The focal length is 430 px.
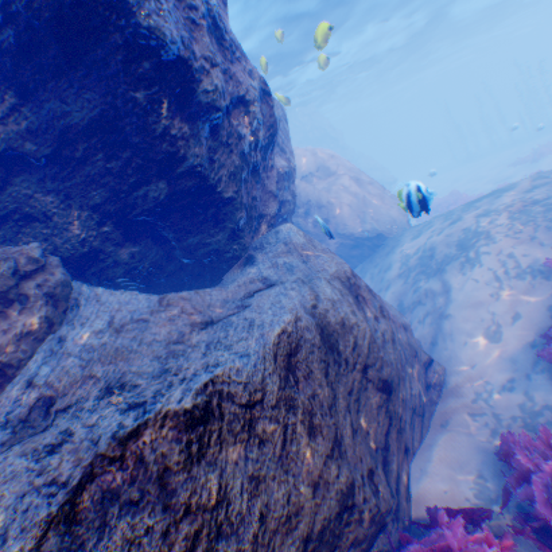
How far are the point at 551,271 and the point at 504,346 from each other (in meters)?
1.68

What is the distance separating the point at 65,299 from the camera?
5.05m

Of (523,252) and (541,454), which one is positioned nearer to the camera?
(541,454)

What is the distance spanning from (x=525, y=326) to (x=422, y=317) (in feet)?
7.29

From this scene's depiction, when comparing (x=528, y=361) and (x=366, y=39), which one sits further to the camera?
(x=366, y=39)

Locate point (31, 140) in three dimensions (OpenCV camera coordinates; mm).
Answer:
(-2845, -1585, 4733)

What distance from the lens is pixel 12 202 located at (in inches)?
202

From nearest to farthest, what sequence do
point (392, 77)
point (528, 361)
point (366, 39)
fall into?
1. point (528, 361)
2. point (366, 39)
3. point (392, 77)

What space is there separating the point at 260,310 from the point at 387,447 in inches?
84.0

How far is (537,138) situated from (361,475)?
47616mm

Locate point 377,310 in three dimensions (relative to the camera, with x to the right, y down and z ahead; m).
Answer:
(1.34, 0.42, 5.92)

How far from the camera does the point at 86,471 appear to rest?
2.45m

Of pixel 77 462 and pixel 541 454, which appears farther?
pixel 541 454

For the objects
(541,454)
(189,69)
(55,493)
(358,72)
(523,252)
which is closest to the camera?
(55,493)

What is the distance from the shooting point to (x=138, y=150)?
16.6 ft

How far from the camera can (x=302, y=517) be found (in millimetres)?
3167

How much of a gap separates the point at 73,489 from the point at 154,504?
44 cm

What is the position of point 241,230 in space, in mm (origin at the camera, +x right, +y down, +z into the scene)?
(-547, -731, 6624)

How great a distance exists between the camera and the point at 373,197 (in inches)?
636

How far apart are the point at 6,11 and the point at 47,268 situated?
272cm

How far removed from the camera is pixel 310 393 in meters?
3.68

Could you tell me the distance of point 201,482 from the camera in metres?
2.69

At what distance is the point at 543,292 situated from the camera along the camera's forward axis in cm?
772
